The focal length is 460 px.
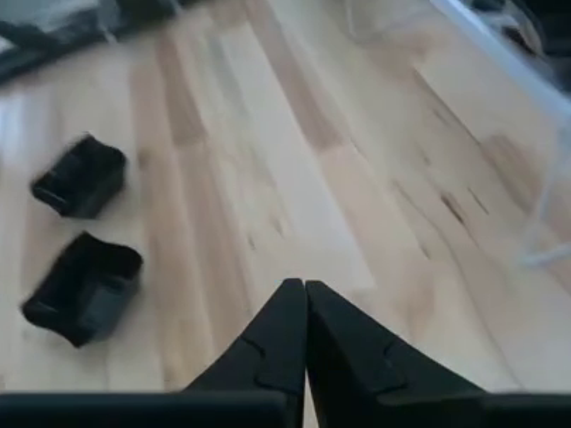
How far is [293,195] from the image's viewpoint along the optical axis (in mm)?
409

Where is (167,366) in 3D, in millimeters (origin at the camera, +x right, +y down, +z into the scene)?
(-89, 115, 342)

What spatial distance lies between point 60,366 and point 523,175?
0.402 metres

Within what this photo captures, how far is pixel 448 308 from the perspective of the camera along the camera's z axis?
32.7 cm

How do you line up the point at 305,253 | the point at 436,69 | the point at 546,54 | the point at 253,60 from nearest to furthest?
the point at 546,54, the point at 305,253, the point at 436,69, the point at 253,60

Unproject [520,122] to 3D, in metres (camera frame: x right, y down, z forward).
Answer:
(0.202, -0.079, 0.406)

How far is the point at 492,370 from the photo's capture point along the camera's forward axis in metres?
0.299

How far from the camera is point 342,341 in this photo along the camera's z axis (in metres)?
0.075

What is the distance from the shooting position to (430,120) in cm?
43.0

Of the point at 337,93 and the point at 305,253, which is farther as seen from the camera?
the point at 337,93

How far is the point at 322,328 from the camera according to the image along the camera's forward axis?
0.083 meters

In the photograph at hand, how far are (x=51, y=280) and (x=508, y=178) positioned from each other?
0.380 m

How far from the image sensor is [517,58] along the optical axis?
242 mm

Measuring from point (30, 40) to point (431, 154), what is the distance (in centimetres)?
59.9

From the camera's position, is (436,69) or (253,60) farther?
(253,60)

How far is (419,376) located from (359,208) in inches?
12.92

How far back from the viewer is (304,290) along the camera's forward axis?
0.101 metres

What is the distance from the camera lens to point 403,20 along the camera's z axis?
52.8cm

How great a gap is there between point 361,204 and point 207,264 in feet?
0.456

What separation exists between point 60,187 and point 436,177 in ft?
1.169

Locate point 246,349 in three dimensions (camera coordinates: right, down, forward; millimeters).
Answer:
(-6, 21, 71)

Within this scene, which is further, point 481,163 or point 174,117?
point 174,117

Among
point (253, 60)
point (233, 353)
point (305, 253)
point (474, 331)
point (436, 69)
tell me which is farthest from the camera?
point (253, 60)
